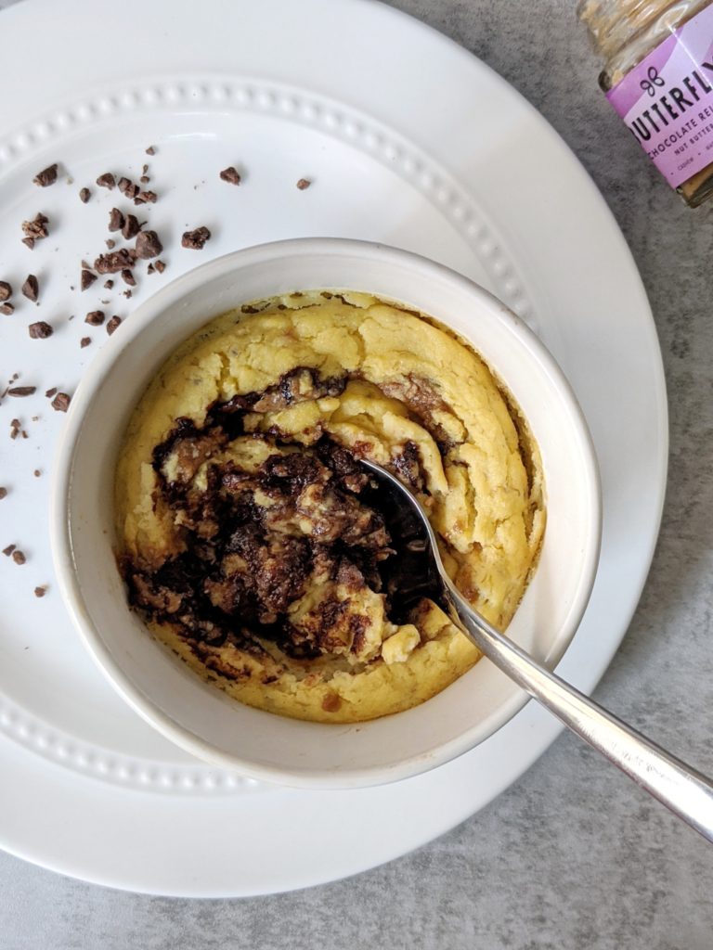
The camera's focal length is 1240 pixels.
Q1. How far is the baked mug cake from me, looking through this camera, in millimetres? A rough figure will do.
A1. 251

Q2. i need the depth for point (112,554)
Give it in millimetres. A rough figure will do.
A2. 243

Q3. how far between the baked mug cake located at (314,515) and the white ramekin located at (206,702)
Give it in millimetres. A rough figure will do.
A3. 43

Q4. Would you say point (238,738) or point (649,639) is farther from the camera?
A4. point (649,639)

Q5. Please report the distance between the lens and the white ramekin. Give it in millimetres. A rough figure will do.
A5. 242

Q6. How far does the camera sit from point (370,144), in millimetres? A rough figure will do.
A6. 262

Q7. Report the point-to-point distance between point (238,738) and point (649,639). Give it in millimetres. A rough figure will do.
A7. 107

